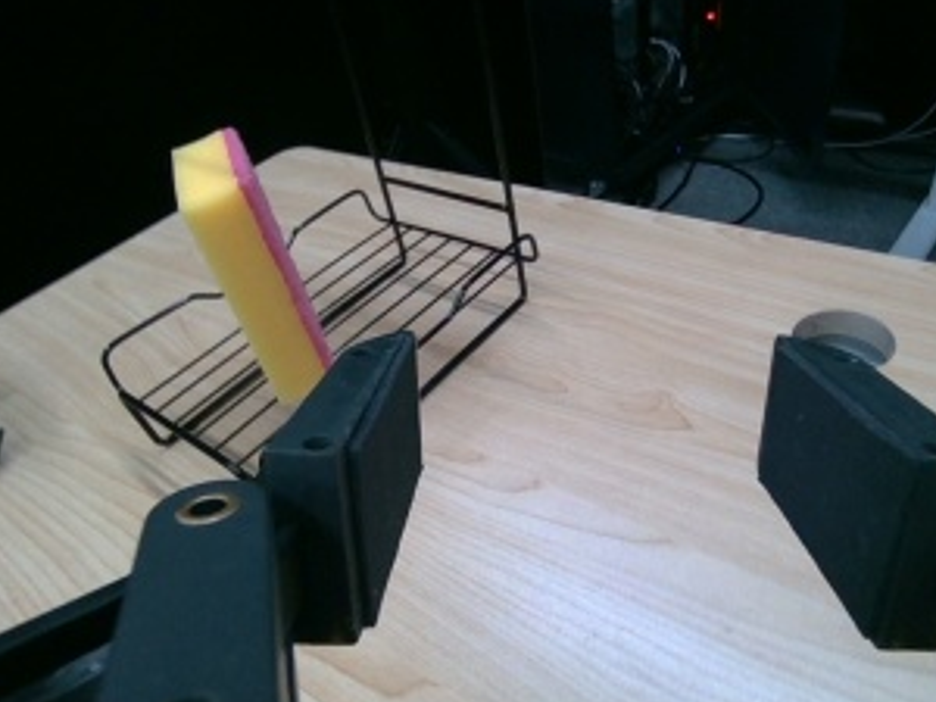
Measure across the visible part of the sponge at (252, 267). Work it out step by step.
Real size ≈ 3.0 cm
Opposite edges: (218, 283), (286, 252)
Size in pixels = √((286 − 218)² + (283 − 252)²) = 75 px
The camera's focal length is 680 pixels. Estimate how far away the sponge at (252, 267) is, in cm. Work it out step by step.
Distance from the camera = focal length × real size / size in pixels = 680 × 3.0 / 75 = 27.2 cm
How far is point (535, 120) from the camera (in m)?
1.431
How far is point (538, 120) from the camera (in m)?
1.444
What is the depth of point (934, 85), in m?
1.684
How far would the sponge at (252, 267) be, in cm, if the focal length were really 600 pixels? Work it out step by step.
Distance from the camera = focal length × real size / size in pixels = 600 × 3.0 / 75 = 24.0 cm
